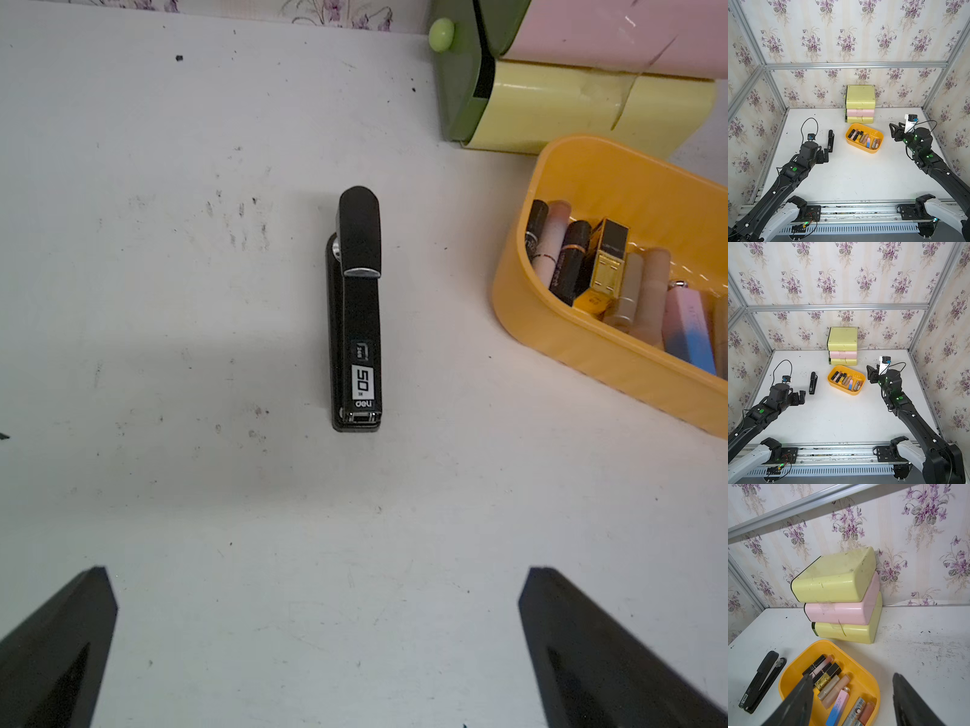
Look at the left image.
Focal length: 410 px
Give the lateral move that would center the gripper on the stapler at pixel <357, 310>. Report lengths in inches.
0.7 in to the right.
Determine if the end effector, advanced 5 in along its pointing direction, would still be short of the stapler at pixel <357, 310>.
Yes.
